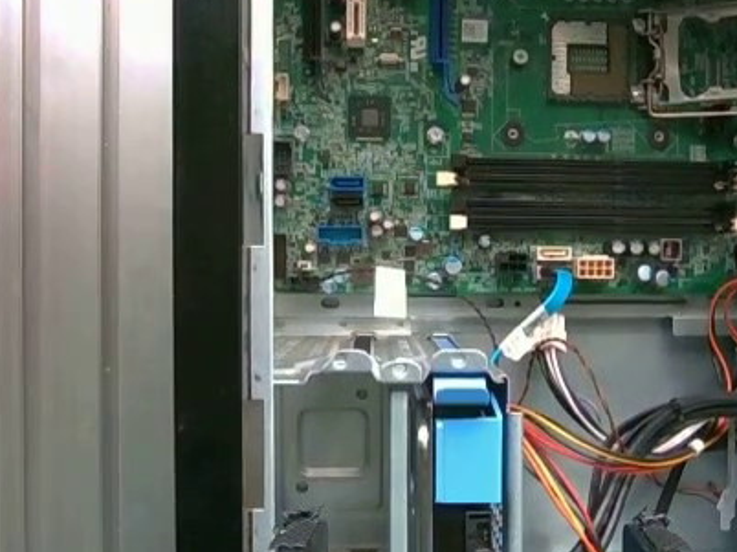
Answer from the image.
* **3D distance between the worktop at [35, 288] and point [59, 530]:** 124 millimeters
* **distance camera to the worktop at [35, 288]:** 378 millimeters
* **point [400, 277] / point [274, 114] distance:** 110 millimeters
* **depth to point [400, 277]:** 310 millimeters
* **nearest pick (point [543, 521], point [209, 334]):** point [209, 334]
* **camera-to-point [59, 530] distance:** 380 millimeters
* **shallower of point [642, 486] and point [512, 545]:** point [512, 545]
